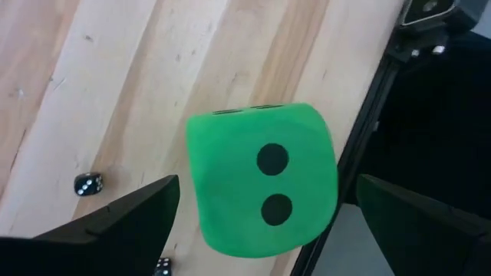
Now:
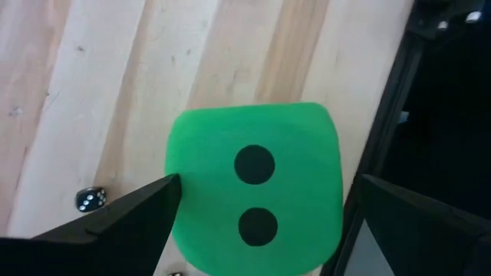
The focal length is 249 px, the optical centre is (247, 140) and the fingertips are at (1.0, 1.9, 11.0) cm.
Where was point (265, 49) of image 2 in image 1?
[263, 57]
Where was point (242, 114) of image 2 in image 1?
[258, 117]
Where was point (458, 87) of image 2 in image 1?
[422, 104]
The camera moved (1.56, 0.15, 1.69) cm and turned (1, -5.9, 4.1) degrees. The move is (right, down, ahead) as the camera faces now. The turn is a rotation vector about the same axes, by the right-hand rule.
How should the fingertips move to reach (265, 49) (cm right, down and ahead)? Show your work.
Match in image 1: (263, 57)
Lens distortion: small
Corrected for the turn = (263, 57) rotated by (-1, 5.9, -4.1) degrees = (283, 59)
Disparity in x = 283 - 265 = 18 px
Pixels from centre = 283 - 247 = 36 px
Depth = (focal length * move right - pixels from centre * move ahead) / disparity = (249 * 1.56 - 36 * 1.69) / 18 = (388.44 - 60.84) / 18 = 327.6 / 18 = 18.2 cm
Right of the camera = (x - centre x) * depth / focal length = (265 - 247) * 18.2 / 249 = 1.3 cm
Down from the camera = (y - centre y) * depth / focal length = (49 - 140) * 18.2 / 249 = -6.7 cm
Offset = (right, down, depth) - fingertips = (1.3, -6.7, 18.2) - (1.0, 1.9, 11.0) = (0.3, -8.6, 7.2) cm
Is that point where the fingertips would close? no
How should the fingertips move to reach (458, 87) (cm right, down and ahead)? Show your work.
Match in image 1: (422, 104)
Lens distortion: small
Corrected for the turn = (422, 104) rotated by (-1, 5.9, -4.1) degrees = (460, 91)
Disparity in y = 91 - 87 = 4 px, too small to triangulate
Depth by eye: about 19.7 cm
Right of the camera: about 16.9 cm
Down from the camera: about -4.2 cm
Offset = (right, down, depth) - fingertips = (16.9, -4.2, 19.7) - (1.0, 1.9, 11.0) = (15.9, -6.1, 8.7) cm
Is that point where the fingertips would close? no
